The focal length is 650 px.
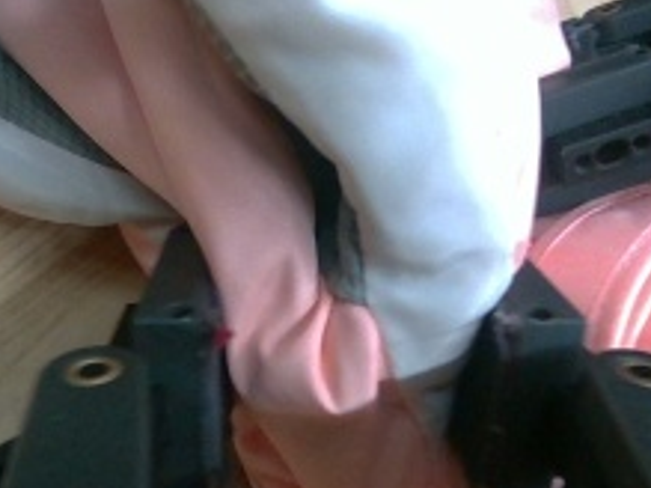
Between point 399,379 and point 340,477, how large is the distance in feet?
0.06

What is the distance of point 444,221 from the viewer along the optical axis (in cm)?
7.3

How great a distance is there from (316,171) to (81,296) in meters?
0.06

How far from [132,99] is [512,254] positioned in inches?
2.04

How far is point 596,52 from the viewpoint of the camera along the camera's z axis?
131mm

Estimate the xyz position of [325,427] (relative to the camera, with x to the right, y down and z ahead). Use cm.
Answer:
(0.0, 2.4, 8.4)

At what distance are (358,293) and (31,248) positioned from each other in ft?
0.23

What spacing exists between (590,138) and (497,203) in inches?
1.27

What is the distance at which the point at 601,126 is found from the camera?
10.0 centimetres

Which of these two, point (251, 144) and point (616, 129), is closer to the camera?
point (251, 144)

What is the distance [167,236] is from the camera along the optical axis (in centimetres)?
9.4

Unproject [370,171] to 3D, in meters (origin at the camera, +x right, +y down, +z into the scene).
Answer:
(0.005, -0.008, 0.069)

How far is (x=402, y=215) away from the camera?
72mm

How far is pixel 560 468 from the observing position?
0.08m

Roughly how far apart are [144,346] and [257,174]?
2.5cm

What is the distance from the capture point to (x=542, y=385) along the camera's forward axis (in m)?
0.08

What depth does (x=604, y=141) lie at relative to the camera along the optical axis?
0.327 ft

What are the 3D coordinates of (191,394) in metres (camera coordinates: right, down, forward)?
(-0.016, 0.018, 0.076)

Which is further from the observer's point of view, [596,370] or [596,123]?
[596,123]

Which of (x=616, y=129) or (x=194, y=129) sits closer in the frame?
(x=194, y=129)

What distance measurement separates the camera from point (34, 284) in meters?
0.11
